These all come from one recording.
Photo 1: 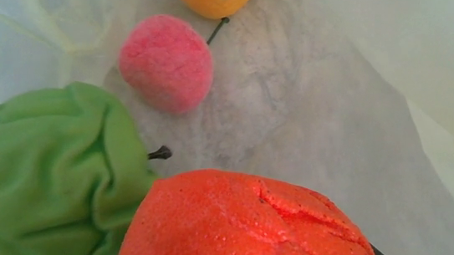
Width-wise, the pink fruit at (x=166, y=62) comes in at four centimetres.
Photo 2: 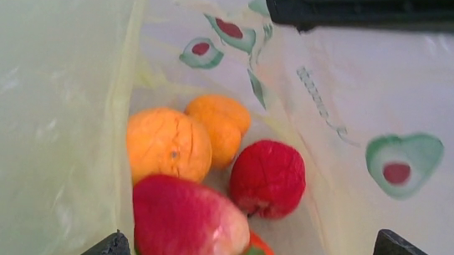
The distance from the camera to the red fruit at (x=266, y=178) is twenty-five centimetres.
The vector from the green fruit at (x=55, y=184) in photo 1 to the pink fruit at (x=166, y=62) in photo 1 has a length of seven centimetres.
